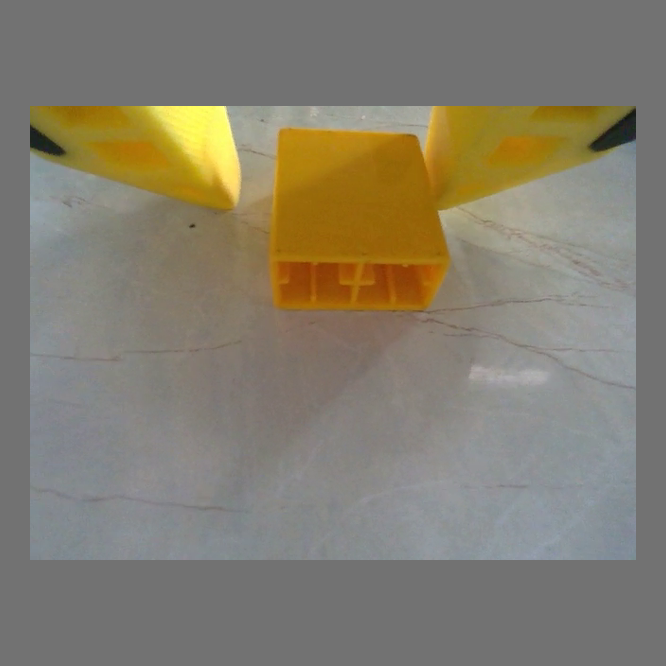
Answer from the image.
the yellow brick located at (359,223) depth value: 7 cm
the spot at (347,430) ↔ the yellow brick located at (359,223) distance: 4 cm
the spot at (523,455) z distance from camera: 6 cm
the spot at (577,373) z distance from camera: 7 cm
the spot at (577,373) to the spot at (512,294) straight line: 2 cm
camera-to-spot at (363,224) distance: 7 cm
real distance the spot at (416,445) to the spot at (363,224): 4 cm
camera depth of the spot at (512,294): 8 cm
